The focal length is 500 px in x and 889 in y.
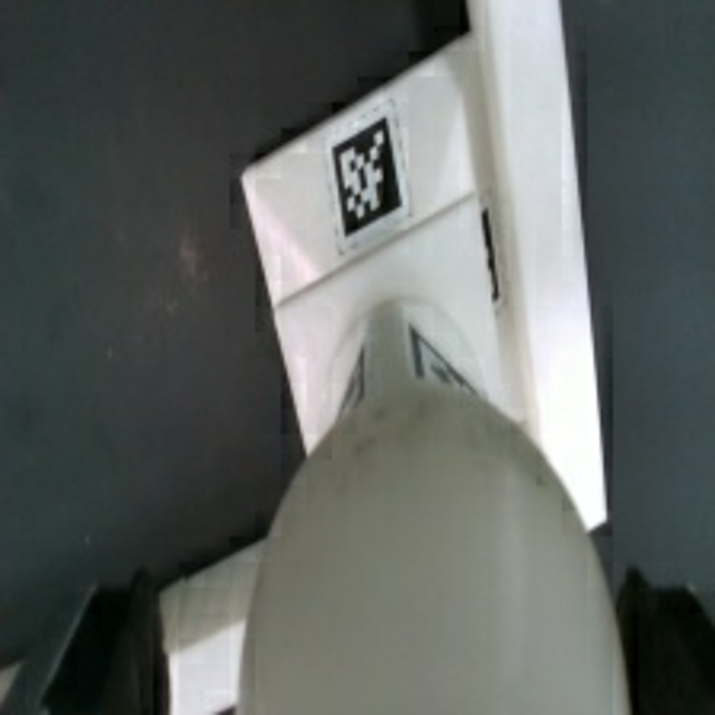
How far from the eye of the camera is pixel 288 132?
0.190 meters

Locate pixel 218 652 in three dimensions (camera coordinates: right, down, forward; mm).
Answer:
(-58, 68, 204)

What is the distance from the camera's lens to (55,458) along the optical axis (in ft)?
0.715

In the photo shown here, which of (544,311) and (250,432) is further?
(250,432)

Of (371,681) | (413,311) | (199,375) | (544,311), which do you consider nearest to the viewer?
(371,681)

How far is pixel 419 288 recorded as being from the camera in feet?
0.470

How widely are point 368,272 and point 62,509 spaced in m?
0.165

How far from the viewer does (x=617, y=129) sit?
0.192 metres

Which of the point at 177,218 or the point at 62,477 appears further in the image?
the point at 62,477

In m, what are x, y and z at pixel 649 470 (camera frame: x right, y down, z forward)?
(0.126, 0.029, 0.222)

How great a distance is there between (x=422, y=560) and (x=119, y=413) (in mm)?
177

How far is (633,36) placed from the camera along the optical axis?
185 mm

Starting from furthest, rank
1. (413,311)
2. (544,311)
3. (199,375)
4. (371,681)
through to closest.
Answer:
(199,375)
(544,311)
(413,311)
(371,681)

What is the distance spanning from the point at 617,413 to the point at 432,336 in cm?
12.0

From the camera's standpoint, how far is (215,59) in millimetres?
184

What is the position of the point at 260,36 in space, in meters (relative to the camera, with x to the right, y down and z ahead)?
(-0.037, -0.064, 0.183)

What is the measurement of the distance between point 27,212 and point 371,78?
0.136 metres

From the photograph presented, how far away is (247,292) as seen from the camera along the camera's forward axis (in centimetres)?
20.4

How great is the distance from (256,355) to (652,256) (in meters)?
0.162

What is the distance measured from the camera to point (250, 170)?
0.190 meters

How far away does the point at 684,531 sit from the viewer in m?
0.229

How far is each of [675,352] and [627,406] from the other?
22mm

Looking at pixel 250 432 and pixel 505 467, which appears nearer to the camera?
pixel 505 467
